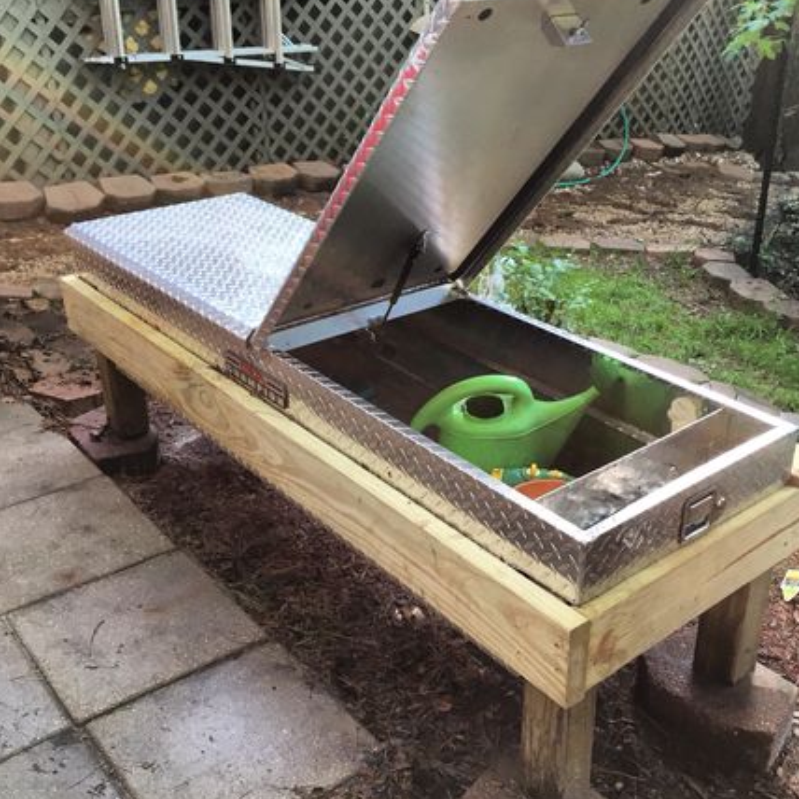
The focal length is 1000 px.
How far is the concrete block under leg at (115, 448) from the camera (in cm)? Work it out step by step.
Edges: (68, 426), (158, 463)
Real span ~ 30.6 cm
Apparent span = sqrt((158 - 68)**2 + (463 - 426)**2) = 97 px
Depth = focal length * real span / apparent span = 1000 * 30.6 / 97 = 315.5 cm
